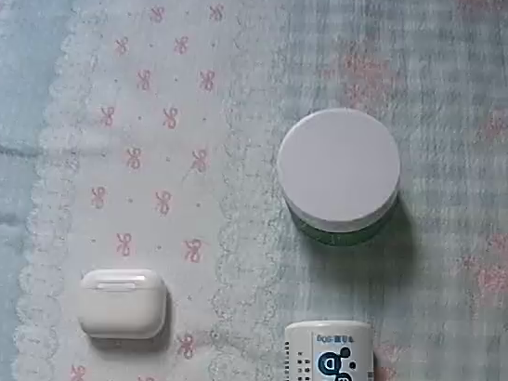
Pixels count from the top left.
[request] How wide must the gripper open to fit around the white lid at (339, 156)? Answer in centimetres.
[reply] Just about 6.7 centimeters.
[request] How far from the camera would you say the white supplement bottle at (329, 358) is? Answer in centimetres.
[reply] I'd say 29.3 centimeters.
